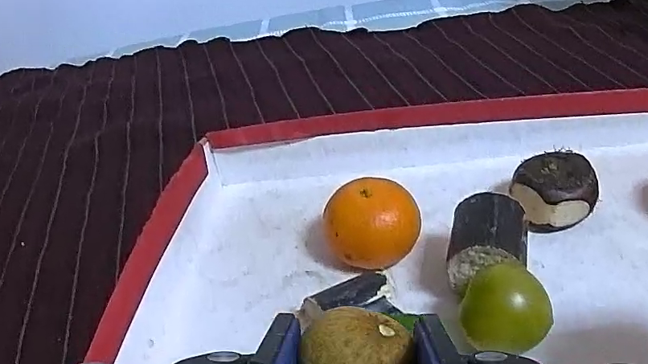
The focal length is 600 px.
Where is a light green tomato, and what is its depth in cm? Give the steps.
Pixel: (505, 307)
Edges: (461, 327), (548, 294)
Size in pixels = sqrt((548 - 461)^2 + (327 - 294)^2) = 93 px
Physical size: about 3.4 cm
Depth = focal length * physical size / size in pixels = 600 * 3.4 / 93 = 21.9 cm
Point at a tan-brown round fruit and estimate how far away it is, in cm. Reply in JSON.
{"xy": [356, 357], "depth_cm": 13.5}
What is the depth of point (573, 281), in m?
0.244
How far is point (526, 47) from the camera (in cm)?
47.3
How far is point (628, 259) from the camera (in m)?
0.248
